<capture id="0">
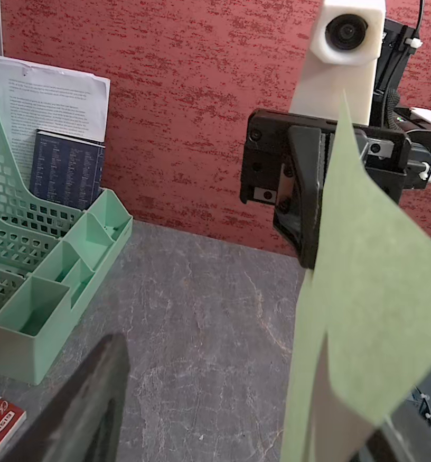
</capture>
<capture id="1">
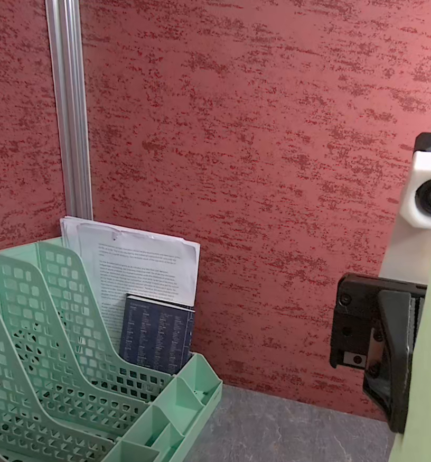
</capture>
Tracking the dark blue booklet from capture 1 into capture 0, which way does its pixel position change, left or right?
Left
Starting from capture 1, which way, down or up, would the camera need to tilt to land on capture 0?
Down
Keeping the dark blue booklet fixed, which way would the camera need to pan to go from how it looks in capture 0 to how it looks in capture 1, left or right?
Left
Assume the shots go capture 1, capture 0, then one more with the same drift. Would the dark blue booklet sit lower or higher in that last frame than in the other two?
Higher
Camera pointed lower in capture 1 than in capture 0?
No
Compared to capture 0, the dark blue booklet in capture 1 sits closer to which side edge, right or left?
Right
